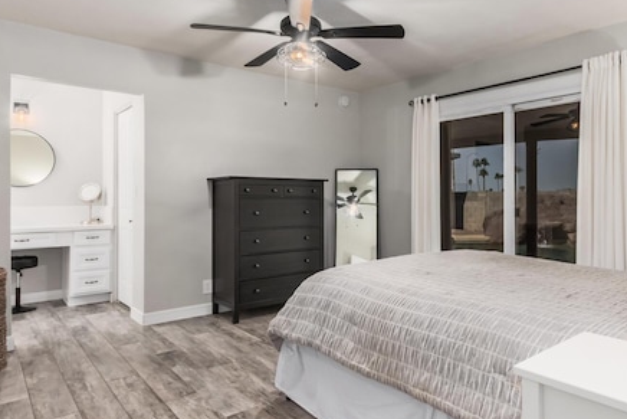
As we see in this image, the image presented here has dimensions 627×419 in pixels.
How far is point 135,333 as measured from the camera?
3.81 meters

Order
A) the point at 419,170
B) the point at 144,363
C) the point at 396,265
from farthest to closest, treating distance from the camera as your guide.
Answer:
1. the point at 419,170
2. the point at 144,363
3. the point at 396,265

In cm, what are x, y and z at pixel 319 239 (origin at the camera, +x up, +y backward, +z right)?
(-31, -452, 8)

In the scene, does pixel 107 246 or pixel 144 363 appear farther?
pixel 107 246

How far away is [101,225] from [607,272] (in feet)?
15.9

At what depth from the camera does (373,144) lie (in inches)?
204

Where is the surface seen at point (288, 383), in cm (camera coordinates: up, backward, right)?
(-96, -241, -13)

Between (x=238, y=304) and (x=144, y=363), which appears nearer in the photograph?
(x=144, y=363)

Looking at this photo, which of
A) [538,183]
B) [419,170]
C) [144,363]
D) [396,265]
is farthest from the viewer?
[419,170]

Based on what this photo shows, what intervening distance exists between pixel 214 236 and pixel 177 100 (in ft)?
4.30

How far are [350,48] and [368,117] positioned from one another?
5.11 ft

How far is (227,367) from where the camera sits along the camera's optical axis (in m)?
2.94

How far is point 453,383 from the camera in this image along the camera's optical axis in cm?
144

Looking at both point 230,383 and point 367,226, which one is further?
point 367,226

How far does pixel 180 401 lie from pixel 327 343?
1.03m

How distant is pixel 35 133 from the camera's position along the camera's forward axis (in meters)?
5.13

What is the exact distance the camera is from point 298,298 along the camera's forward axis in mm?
2325

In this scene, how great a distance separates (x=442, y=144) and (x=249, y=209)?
6.81 ft

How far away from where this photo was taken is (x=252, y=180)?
4001 mm

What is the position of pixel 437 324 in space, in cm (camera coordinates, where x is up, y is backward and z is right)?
(-43, -157, 47)

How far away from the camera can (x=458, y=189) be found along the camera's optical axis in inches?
171

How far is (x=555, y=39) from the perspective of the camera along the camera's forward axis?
11.1ft

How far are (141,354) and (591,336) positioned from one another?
9.87ft
